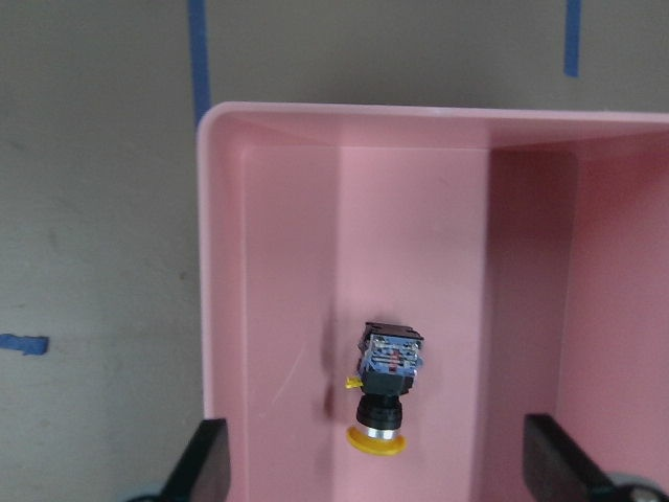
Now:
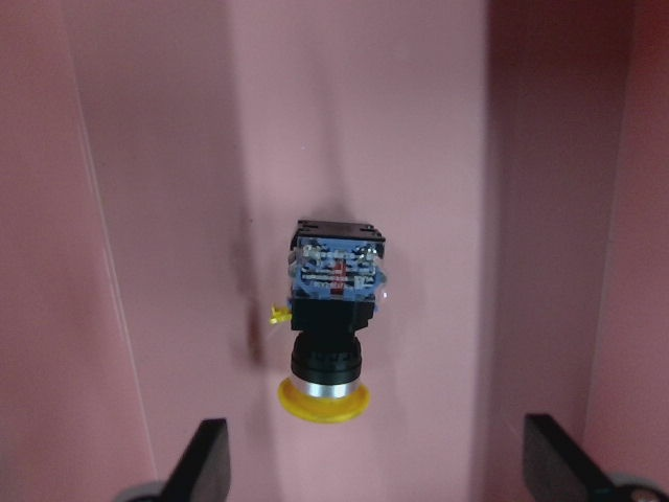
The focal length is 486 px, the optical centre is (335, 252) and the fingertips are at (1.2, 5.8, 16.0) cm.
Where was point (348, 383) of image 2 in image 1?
[394, 430]
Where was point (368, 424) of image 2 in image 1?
[401, 462]
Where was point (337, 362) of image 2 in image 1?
[389, 414]
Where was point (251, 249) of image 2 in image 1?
[334, 339]
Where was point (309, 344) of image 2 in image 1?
[372, 402]
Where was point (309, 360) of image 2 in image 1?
[371, 412]
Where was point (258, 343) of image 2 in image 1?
[331, 403]
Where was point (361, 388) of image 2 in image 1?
[399, 436]
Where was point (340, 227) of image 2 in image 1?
[393, 328]
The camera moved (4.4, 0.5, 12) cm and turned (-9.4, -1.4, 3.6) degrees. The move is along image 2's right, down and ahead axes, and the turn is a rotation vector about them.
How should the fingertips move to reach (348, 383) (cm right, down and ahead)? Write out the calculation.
Same point in image 1: (394, 430)
Lens distortion: small
Without the rotation = (394, 430) rotated by (9.4, 1.4, -3.6) degrees = (411, 340)
Disparity in x = 411 - 348 = 63 px
Pixels from centre = 411 - 335 = 76 px
Depth = (focal length * move right - pixels from centre * move ahead) / disparity = (486 * 4.4 - 76 * 12) / 63 = (2138.4 - 912) / 63 = 1226.4 / 63 = 19.5 cm
Right of the camera = (x - centre x) * depth / focal length = (348 - 335) * 19.5 / 486 = 0.5 cm
Down from the camera = (y - centre y) * depth / focal length = (383 - 252) * 19.5 / 486 = 5.3 cm
Offset = (right, down, depth) - fingertips = (0.5, 5.3, 19.5) - (1.2, 5.8, 16.0) = (-0.7, -0.5, 3.5) cm
Is that point where the fingertips would close? no
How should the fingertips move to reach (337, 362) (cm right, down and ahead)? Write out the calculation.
Same point in image 1: (389, 414)
Lens distortion: small
Without the rotation = (389, 414) rotated by (9.4, 1.4, -3.6) degrees = (406, 326)
Disparity in x = 406 - 337 = 69 px
Pixels from centre = 406 - 335 = 71 px
Depth = (focal length * move right - pixels from centre * move ahead) / disparity = (486 * 4.4 - 71 * 12) / 69 = (2138.4 - 852) / 69 = 1286.4 / 69 = 18.6 cm
Right of the camera = (x - centre x) * depth / focal length = (337 - 335) * 18.6 / 486 = 0.1 cm
Down from the camera = (y - centre y) * depth / focal length = (362 - 252) * 18.6 / 486 = 4.2 cm
Offset = (right, down, depth) - fingertips = (0.1, 4.2, 18.6) - (1.2, 5.8, 16.0) = (-1.1, -1.6, 2.6) cm
Is that point where the fingertips would close? no
